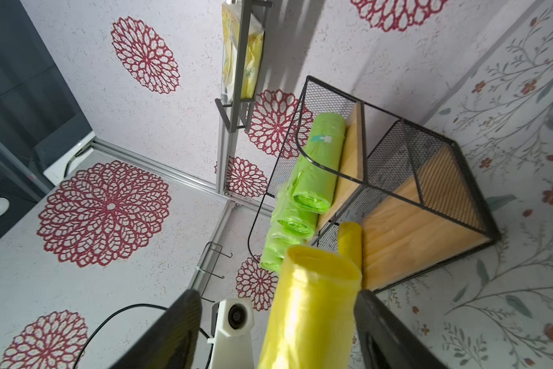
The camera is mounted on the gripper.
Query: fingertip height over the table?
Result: roughly 23.4 cm
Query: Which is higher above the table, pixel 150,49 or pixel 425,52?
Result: pixel 150,49
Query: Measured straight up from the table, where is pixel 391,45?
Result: roughly 12.2 cm
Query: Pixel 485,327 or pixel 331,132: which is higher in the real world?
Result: pixel 331,132
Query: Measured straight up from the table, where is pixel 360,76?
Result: roughly 14.4 cm
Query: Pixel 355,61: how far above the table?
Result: roughly 16.7 cm
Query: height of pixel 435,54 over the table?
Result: roughly 4.5 cm
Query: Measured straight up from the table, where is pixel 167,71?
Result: roughly 58.6 cm
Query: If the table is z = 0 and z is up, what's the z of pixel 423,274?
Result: roughly 0.0 cm
